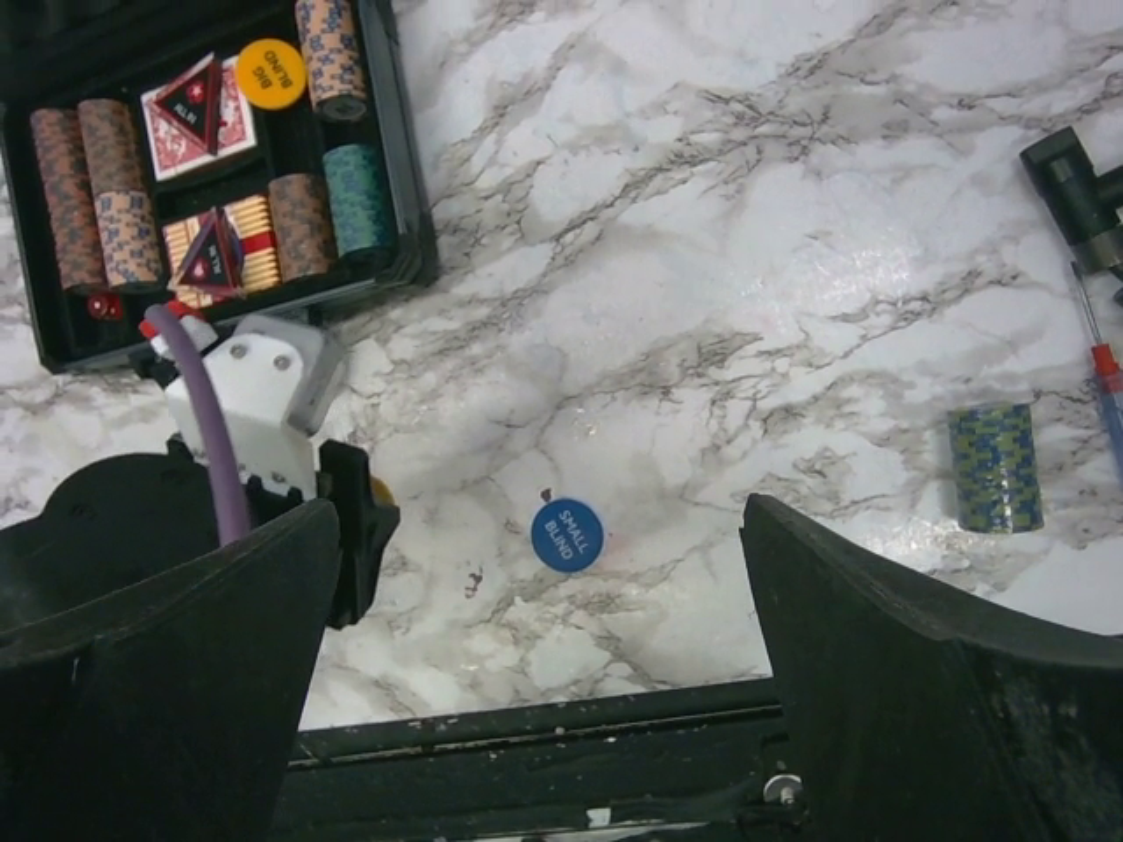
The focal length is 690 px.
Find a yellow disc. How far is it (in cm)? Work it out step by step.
Position in the image: (272, 72)
Opposite edges: (271, 39), (271, 109)
Size in the image = 109 − 39 = 70 px
Real size ≈ 4.9 cm
Depth = focal length × real size / size in the image = 690 × 4.9 / 70 = 48.3 cm
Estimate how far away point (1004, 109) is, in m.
0.376
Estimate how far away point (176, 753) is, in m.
0.086
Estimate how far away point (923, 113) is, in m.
0.387
